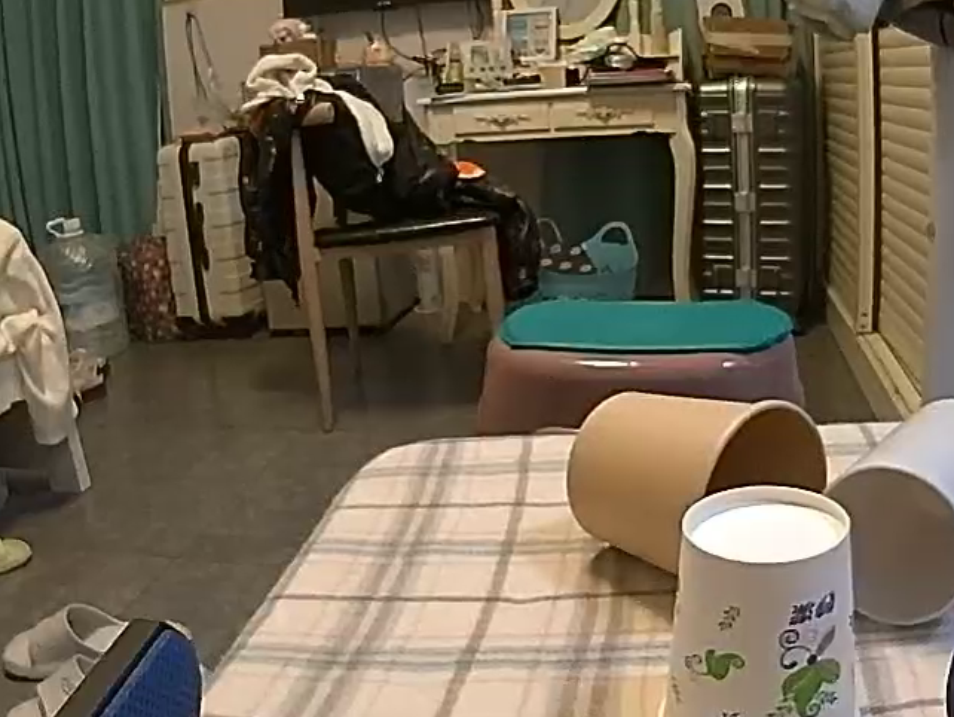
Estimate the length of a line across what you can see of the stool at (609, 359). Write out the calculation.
Actual size ≈ 31.3 cm
Opposite edges: (485, 371), (792, 343)
Size in the image = √((792 − 485)² + (371 − 343)²) = 308 px
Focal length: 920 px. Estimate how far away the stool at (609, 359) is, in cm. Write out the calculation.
Distance from the camera = focal length × actual size ÷ size in the image = 920 × 31.3 ÷ 308 = 93.5 cm
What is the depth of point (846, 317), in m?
2.289
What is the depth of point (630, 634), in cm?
36.3
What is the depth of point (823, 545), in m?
0.263
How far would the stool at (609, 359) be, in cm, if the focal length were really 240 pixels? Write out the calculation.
Distance from the camera = focal length × actual size ÷ size in the image = 240 × 31.3 ÷ 308 = 24.4 cm
